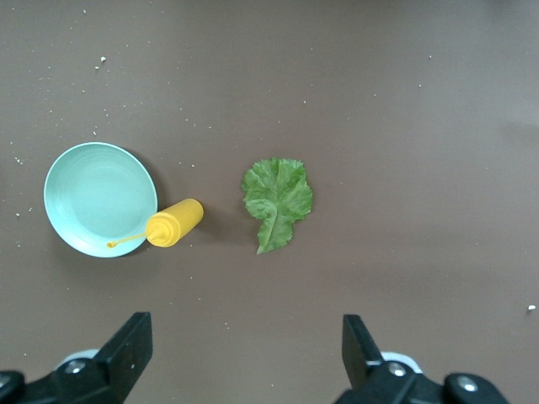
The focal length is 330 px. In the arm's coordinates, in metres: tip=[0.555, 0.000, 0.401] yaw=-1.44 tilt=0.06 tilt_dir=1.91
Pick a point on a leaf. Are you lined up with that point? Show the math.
Leaf: at (278, 198)
Spot straight below the gripper: (276, 209)
Offset right in the image ≈ 0.003 m
Offset up in the image ≈ 0.019 m
Image right, in the arm's axes = (cos(yaw), sin(yaw)) = (cos(-1.44), sin(-1.44)) = (0.130, -0.991)
Image up, in the arm's axes = (-sin(yaw), cos(yaw)) = (0.991, 0.130)
Move = offset right × image right + offset up × image up = 0.003 × (0.130, -0.991) + 0.019 × (0.991, 0.130) = (0.019, -0.001) m
Target = tip + move = (0.555, 0.000) + (0.019, -0.001) = (0.574, -0.001) m
Length of the move = √(0.019² + (-0.001)²) = 0.019 m
Lined up (within 0.02 m)? 0.019 < 0.02, so yes
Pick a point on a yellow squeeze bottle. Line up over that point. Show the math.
Yellow squeeze bottle: at (171, 223)
Spot straight below the gripper: (276, 209)
Offset right in the image ≈ -0.132 m
Offset up in the image ≈ 0.001 m
Image right, in the arm's axes = (cos(yaw), sin(yaw)) = (cos(-1.44), sin(-1.44)) = (0.130, -0.991)
Image up, in the arm's axes = (-sin(yaw), cos(yaw)) = (0.991, 0.130)
Move = offset right × image right + offset up × image up = -0.132 × (0.130, -0.991) + 0.001 × (0.991, 0.130) = (-0.016, 0.131) m
Target = tip + move = (0.555, 0.000) + (-0.016, 0.131) = (0.539, 0.131) m
Length of the move = √((-0.016)² + 0.131²) = 0.132 m
Lined up already (within 0.02 m)? 0.132 ≥ 0.02, so no
